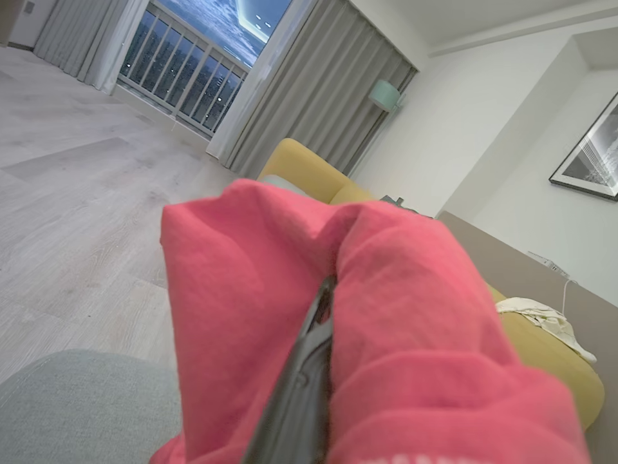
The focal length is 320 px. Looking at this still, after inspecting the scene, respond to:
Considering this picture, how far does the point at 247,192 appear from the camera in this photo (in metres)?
0.127

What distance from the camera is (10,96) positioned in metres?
1.902

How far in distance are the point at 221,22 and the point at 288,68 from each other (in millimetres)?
801

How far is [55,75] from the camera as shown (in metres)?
2.792

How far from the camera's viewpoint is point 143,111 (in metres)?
3.411

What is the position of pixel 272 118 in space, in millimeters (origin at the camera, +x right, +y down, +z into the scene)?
(-396, -1260, 3634)

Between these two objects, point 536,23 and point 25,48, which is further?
point 25,48

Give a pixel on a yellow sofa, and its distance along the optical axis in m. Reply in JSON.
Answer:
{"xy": [314, 170], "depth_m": 2.868}

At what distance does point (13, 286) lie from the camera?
872 mm

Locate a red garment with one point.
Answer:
(385, 309)

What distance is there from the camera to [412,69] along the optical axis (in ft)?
12.289

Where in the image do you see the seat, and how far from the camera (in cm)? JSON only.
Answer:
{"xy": [57, 406], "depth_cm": 33.5}

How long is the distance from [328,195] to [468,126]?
1.275 m

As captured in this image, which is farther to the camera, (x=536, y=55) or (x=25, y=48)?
(x=25, y=48)

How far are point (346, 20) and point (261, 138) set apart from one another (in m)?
1.575

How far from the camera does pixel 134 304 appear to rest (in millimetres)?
1064

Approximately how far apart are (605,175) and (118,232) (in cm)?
230.0

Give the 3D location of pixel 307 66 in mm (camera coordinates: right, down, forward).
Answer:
(-13, -1809, 3532)

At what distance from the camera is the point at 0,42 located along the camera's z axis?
1.965 m

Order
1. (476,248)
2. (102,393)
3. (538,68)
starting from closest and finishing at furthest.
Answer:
(102,393)
(476,248)
(538,68)
